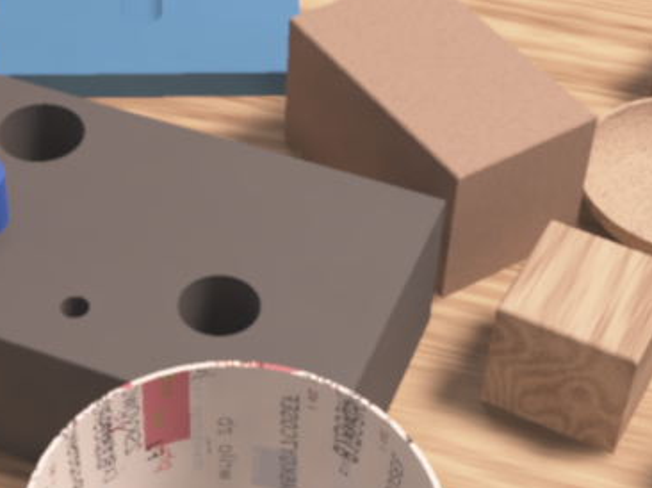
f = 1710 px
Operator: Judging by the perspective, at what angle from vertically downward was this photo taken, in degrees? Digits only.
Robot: 45
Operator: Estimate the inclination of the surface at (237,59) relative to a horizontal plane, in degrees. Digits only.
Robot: 0
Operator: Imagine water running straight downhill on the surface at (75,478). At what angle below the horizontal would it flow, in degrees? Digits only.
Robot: 88
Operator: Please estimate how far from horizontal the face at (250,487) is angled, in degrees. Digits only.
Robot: 86
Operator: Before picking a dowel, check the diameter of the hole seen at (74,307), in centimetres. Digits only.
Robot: 1
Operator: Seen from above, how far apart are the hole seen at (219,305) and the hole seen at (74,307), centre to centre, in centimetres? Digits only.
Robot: 4
